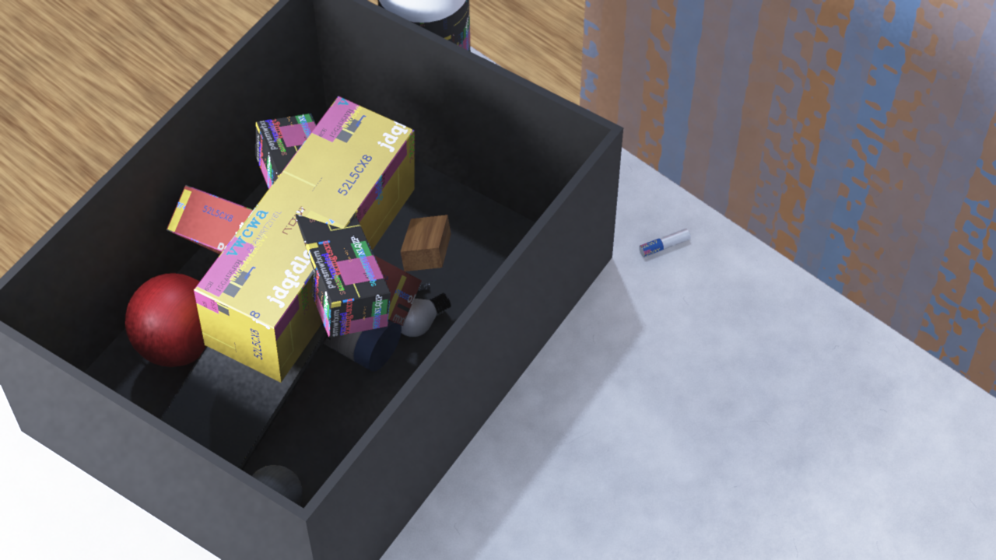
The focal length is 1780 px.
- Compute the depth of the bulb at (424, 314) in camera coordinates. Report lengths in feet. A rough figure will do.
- ~5 feet
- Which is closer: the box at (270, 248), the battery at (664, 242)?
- the box
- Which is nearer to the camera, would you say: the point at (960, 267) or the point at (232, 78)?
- the point at (232, 78)
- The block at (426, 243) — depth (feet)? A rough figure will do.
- ~4 feet
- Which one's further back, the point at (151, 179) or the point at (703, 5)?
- the point at (703, 5)
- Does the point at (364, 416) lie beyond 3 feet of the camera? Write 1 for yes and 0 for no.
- 1
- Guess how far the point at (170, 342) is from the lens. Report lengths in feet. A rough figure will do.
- ~4 feet
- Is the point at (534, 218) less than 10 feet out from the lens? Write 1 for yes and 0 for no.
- 1
